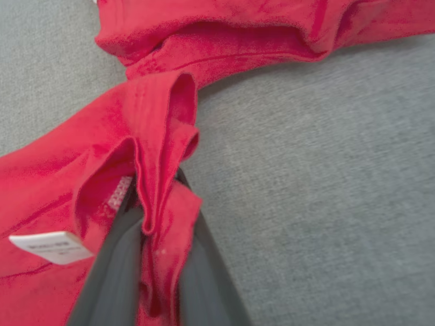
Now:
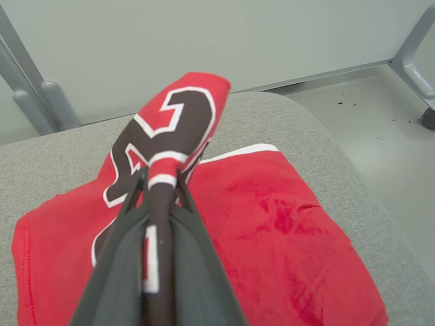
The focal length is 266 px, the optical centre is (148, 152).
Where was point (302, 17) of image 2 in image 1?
out of view
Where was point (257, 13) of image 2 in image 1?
out of view
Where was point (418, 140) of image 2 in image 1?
out of view
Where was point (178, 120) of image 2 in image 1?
moved
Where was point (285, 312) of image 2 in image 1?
out of view
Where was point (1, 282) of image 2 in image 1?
out of view
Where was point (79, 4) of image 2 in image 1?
out of view
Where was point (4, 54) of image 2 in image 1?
out of view
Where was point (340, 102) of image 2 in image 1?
out of view
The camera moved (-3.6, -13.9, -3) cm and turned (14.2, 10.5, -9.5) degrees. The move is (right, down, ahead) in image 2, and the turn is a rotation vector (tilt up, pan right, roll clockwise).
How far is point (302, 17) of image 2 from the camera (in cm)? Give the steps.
Match in image 1: out of view, so can't triangulate
Depth: about 58.0 cm
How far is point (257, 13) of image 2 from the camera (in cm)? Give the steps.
Match in image 1: out of view, so can't triangulate
Depth: about 55.6 cm
